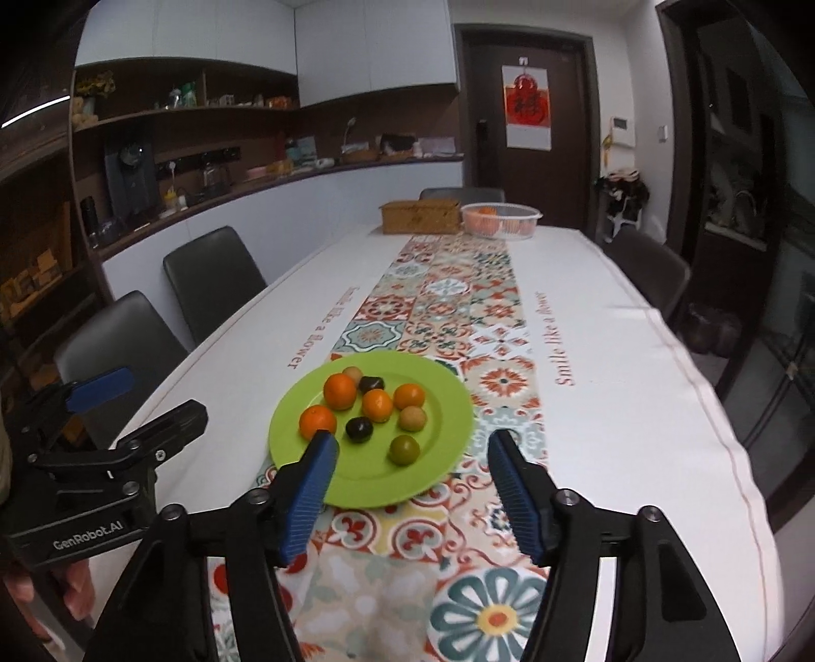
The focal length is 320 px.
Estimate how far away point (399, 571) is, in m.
0.202
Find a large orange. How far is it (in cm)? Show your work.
Pixel: (337, 389)
Opposite edges: (339, 373), (339, 410)
Size in pixels = 410 - 373 = 37 px
True size ≈ 4.1 cm
Depth = focal length × true size / size in pixels = 320 × 4.1 / 37 = 35.5 cm
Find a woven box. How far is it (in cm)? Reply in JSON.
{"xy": [403, 217], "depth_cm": 95.8}
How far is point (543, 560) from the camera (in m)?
0.063
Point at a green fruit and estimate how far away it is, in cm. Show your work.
Pixel: (403, 451)
Opposite edges: (392, 440), (414, 461)
Size in pixels = √((414 - 392)² + (461 - 440)²) = 30 px
True size ≈ 2.8 cm
Depth = focal length × true size / size in pixels = 320 × 2.8 / 30 = 29.9 cm
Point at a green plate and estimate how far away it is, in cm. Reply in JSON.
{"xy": [366, 479], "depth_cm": 26.7}
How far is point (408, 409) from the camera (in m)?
0.314
